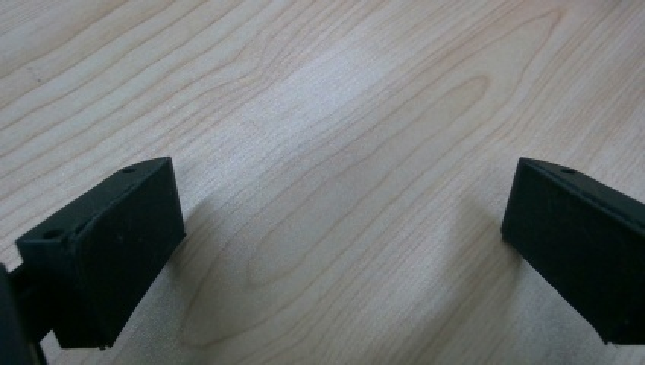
The depth of the surface at (260, 241) is 3.7 in.
The camera's distance to the surface at (17, 102) comes out to 4.3 in.
The camera sees the surface at (111, 92) at a depth of 4.4 in.
The direct distance between the surface at (17, 102) and the surface at (546, 183) works out to 6.2 in.
